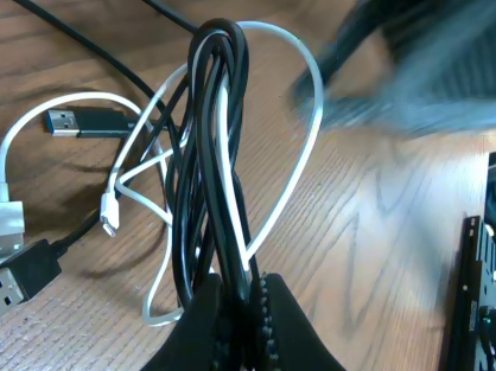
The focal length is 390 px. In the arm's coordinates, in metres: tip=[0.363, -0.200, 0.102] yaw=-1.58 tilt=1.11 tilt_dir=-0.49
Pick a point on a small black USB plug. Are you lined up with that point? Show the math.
Small black USB plug: at (26, 272)
Spot straight below the gripper: (66, 315)
Gap right in the picture ≈ -0.023 m
Gap up in the picture ≈ 0.014 m
Picture right, in the arm's axes = (cos(yaw), sin(yaw)) = (cos(-1.58), sin(-1.58)) = (-0.009, -1.000)
Picture up, in the arm's axes = (-sin(yaw), cos(yaw)) = (1.000, -0.009)
Move = gap right * picture right + gap up * picture up = -0.023 * (-0.009, -1.000) + 0.014 * (1.000, -0.009) = (0.014, 0.023) m
Goal = tip + move = (0.363, -0.200) + (0.014, 0.023) = (0.377, -0.177) m
Length of the move = sqrt(0.014^2 + 0.023^2) = 0.027 m
Lined up (within 0.02 m)? 0.027 >= 0.02, so no
